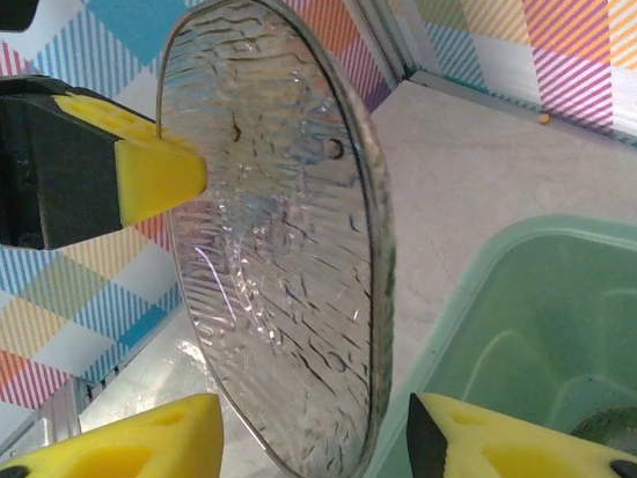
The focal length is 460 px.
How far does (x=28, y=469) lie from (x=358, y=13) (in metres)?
0.696

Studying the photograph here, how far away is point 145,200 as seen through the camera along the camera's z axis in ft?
0.583

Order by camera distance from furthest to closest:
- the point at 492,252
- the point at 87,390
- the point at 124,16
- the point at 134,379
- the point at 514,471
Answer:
1. the point at 87,390
2. the point at 134,379
3. the point at 124,16
4. the point at 492,252
5. the point at 514,471

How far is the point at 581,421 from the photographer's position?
1.115ft

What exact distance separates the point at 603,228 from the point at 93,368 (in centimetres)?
76.5

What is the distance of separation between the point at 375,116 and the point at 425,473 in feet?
2.103

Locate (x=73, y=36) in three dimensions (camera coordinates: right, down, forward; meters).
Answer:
(-0.272, -0.225, 0.497)

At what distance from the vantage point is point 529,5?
43.7cm

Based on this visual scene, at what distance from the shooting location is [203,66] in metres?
0.158

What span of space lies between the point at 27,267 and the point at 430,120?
1.892ft

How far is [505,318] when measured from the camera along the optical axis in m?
0.266

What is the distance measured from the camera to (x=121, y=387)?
648 mm

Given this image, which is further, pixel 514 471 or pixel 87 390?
pixel 87 390

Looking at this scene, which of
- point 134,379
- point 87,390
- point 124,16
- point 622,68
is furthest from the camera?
point 87,390

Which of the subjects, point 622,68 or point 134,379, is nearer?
point 622,68

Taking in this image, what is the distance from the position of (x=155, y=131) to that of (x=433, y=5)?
1.574 ft

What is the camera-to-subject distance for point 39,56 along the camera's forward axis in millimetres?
491

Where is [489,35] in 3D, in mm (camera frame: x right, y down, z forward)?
(193, -230, 518)

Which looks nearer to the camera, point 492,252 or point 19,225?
point 19,225

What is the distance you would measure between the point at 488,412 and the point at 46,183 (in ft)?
0.560

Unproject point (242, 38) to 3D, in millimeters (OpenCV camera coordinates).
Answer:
(-23, -61, 137)

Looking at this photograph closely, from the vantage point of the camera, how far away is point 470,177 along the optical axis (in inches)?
20.78

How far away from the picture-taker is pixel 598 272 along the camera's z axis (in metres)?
0.242
